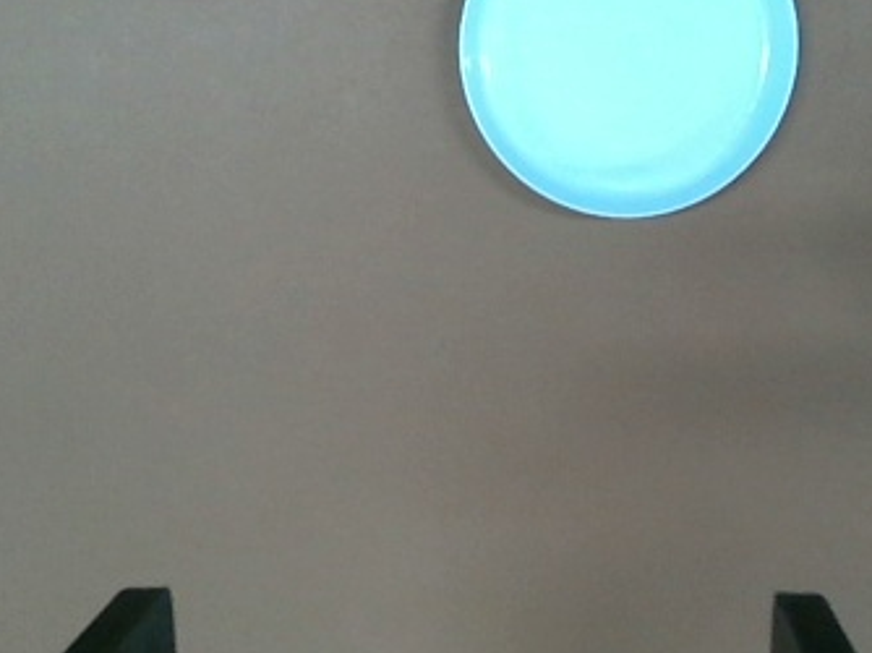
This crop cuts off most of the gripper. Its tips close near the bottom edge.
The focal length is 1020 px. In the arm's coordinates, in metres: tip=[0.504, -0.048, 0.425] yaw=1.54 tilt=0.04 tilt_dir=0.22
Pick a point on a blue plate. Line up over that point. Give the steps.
Blue plate: at (630, 45)
Where the gripper would land: (512, 282)
Offset right in the image ≈ 0.068 m
Offset up in the image ≈ 0.134 m
Image right, in the arm's axes = (cos(yaw), sin(yaw)) = (cos(1.54), sin(1.54)) = (0.031, 1.000)
Image up, in the arm's axes = (-sin(yaw), cos(yaw)) = (-1.000, 0.031)
Move = offset right × image right + offset up × image up = 0.068 × (0.031, 1.000) + 0.134 × (-1.000, 0.031) = (-0.132, 0.072) m
Goal = tip + move = (0.504, -0.048) + (-0.132, 0.072) = (0.372, 0.024) m
Length of the move = √((-0.132)² + 0.072²) = 0.150 m
Lined up to begin with (within 0.02 m)? 0.150 ≥ 0.02, so no
